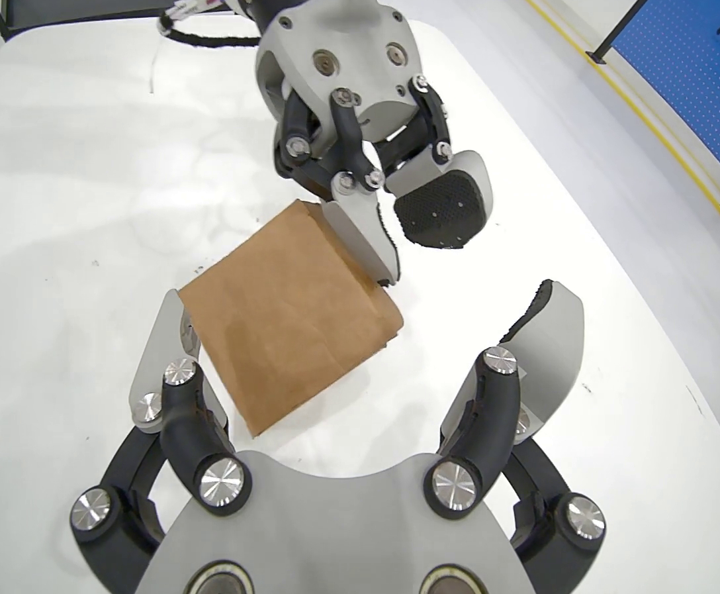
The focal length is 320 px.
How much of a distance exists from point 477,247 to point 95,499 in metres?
0.322

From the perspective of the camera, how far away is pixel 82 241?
22.9 cm

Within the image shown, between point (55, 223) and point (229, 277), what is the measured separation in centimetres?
19.8

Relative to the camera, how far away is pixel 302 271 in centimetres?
14.5

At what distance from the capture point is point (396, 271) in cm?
14.4

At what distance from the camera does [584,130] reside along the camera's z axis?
5.672 ft

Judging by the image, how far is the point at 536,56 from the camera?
6.369 ft

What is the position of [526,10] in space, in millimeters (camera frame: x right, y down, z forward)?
(1284, -2199, 2210)

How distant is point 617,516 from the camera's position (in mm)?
260

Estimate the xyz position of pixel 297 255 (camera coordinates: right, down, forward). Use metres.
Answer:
(-0.033, -0.018, 0.146)

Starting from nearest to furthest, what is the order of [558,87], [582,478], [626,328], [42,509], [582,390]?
[42,509]
[582,478]
[582,390]
[626,328]
[558,87]

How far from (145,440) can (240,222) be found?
0.722 feet

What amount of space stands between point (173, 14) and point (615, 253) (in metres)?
1.766

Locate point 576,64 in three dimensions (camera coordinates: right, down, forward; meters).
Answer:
(1.521, -1.623, 2.060)

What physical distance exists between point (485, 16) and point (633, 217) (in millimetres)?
1688

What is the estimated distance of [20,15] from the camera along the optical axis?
25.86 inches

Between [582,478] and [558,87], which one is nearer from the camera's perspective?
[582,478]

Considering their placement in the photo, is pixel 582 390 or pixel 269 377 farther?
pixel 582 390

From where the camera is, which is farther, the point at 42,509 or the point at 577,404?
the point at 577,404

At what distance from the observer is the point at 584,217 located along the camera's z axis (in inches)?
15.20

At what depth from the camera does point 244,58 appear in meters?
0.344

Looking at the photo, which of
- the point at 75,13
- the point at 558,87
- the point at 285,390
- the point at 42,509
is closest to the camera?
the point at 285,390

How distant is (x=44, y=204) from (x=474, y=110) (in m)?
0.478
